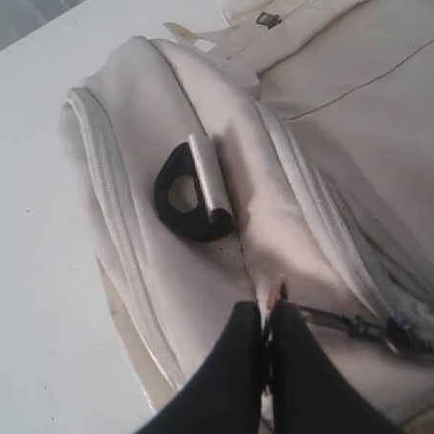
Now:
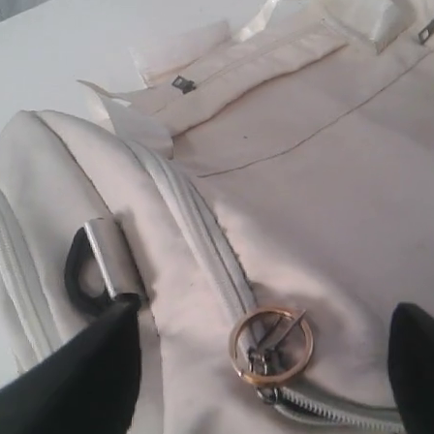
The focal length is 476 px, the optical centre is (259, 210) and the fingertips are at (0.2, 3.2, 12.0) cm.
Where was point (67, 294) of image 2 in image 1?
[155, 205]
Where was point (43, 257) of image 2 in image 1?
[135, 169]
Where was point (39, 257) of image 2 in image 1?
[131, 168]
